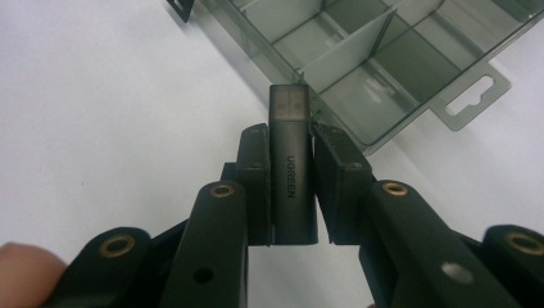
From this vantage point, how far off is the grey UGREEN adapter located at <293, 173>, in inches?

3.8in.

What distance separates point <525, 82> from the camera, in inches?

6.9in.

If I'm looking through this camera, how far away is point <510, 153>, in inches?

6.4in.

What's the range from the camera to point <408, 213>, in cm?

6.4cm.

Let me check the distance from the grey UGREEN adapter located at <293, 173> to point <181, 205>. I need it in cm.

8.8cm.

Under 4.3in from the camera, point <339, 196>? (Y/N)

Y.

